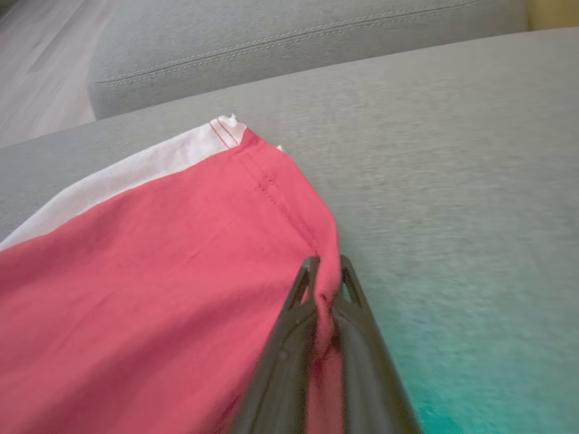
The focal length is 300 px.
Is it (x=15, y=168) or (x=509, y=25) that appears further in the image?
(x=509, y=25)

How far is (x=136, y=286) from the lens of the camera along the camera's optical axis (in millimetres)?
141

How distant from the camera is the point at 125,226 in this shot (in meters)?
0.164

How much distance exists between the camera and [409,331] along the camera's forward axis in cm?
10.1

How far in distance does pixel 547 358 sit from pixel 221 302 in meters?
0.119

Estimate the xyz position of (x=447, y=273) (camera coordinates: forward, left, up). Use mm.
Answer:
(108, -61, -22)

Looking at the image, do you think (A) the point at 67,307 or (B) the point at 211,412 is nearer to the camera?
(B) the point at 211,412

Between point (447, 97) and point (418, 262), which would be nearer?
point (418, 262)

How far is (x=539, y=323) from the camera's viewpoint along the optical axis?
0.091 m

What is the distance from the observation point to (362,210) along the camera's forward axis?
13.4 cm

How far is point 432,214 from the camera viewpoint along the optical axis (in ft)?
0.407

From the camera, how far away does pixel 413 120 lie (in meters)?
0.161

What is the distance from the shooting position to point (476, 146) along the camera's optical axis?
0.458 feet

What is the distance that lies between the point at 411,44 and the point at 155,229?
1.037ft

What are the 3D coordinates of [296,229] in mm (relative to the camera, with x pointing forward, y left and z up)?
(136, -3, -6)

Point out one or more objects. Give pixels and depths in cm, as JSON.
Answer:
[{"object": "shorts", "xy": [146, 290], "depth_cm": 13.7}]

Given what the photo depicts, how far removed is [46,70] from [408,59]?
66.61 inches

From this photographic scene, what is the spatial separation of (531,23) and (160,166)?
0.418 m
